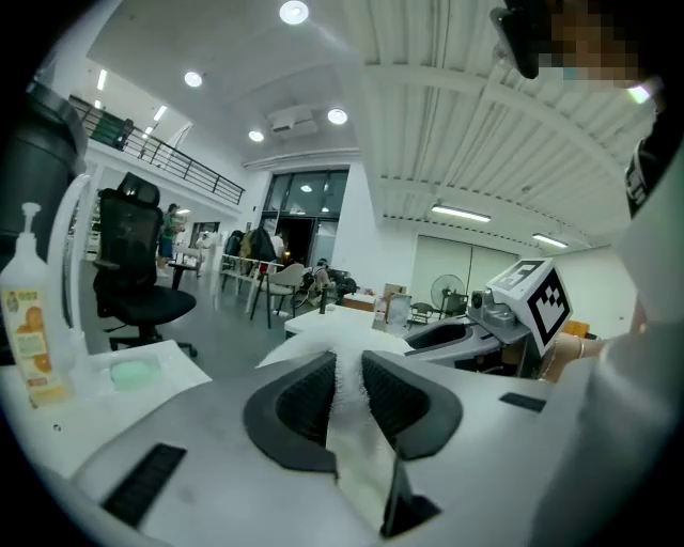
Input: Give me the depth of point column 268, row 162. I need it in metres. Return JSON.
Output: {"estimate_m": 5.26}
Input: what is distance of point column 322, row 204 to the camera
I need it in metres. Return JSON.
Output: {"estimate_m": 5.39}
Input: Which of point column 444, row 300 and point column 460, row 237 is at the front, depth-wise? Return JSON.
Output: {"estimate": "point column 444, row 300"}
